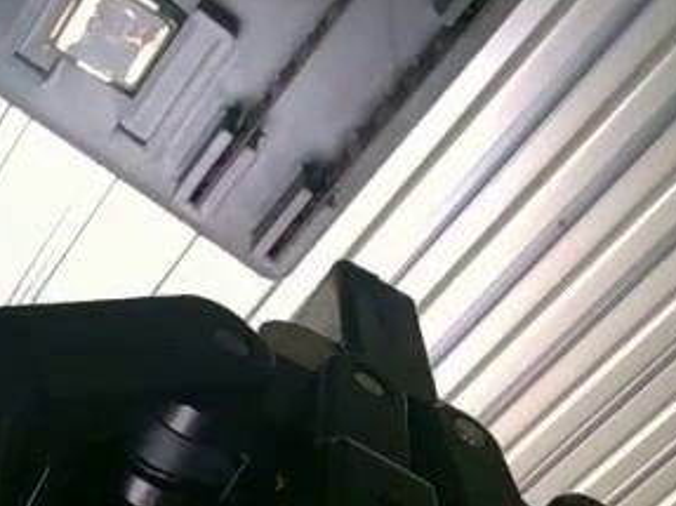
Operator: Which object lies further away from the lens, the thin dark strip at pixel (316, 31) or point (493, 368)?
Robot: Point (493, 368) is farther.
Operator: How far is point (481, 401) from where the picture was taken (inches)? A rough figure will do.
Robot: I'd say 16 in.
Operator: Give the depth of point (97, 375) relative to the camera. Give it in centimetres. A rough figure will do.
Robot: Roughly 10 cm from the viewpoint.
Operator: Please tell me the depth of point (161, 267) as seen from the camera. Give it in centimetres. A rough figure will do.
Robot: I'd estimate 39 cm.
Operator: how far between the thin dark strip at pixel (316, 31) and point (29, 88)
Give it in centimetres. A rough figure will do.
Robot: Best guess: 11 cm.
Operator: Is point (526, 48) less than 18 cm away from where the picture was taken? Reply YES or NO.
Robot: NO
